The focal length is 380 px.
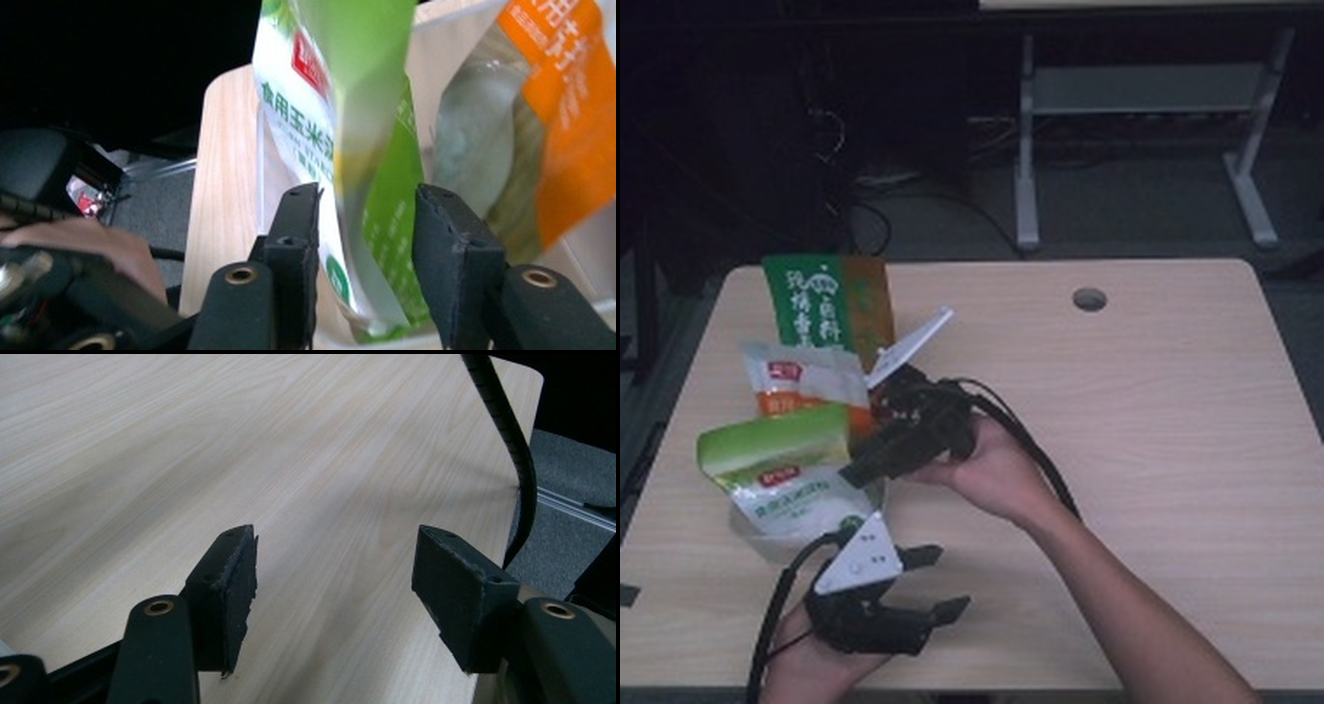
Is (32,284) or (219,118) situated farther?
(219,118)

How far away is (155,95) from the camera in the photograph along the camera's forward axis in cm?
105.9

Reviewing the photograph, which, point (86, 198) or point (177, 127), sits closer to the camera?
point (177, 127)

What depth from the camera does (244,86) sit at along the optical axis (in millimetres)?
381

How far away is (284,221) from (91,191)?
1.510 metres

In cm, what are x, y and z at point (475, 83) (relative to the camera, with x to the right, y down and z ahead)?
(8.4, -4.6, 18.6)

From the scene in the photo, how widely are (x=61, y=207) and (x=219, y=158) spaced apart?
174 mm

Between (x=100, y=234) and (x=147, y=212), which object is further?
(x=147, y=212)

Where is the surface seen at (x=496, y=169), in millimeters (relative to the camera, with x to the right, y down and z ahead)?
(79, -3, 154)

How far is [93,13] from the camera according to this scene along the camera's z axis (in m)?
0.867

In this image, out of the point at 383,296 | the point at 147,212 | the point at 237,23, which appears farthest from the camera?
the point at 147,212

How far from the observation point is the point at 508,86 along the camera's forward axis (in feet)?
0.543

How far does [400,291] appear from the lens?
0.152 metres

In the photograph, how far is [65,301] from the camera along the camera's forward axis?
121 millimetres

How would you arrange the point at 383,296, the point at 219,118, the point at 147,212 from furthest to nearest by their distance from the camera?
the point at 147,212 → the point at 219,118 → the point at 383,296

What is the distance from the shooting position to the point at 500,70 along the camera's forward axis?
0.173m

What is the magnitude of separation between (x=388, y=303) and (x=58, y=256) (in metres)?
0.117

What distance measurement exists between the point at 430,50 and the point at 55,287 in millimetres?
199

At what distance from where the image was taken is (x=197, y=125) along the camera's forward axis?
3.767 feet

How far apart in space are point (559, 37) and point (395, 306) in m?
0.119

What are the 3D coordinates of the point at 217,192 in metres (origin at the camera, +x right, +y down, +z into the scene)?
(-0.074, 0.015, 0.317)

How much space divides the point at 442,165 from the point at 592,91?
0.098 meters

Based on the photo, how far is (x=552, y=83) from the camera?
13.2cm
